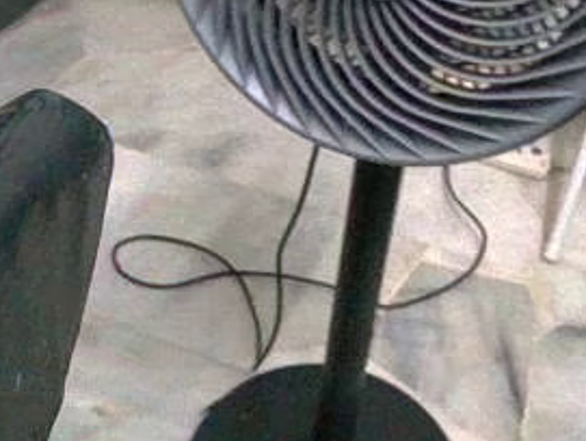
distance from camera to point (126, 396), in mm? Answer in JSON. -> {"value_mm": 1013}
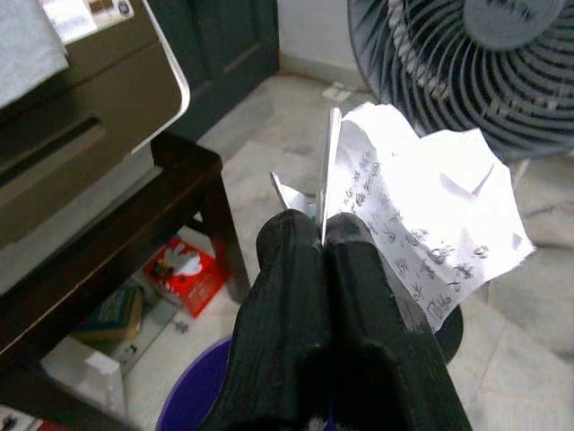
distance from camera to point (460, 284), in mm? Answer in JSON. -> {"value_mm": 119}
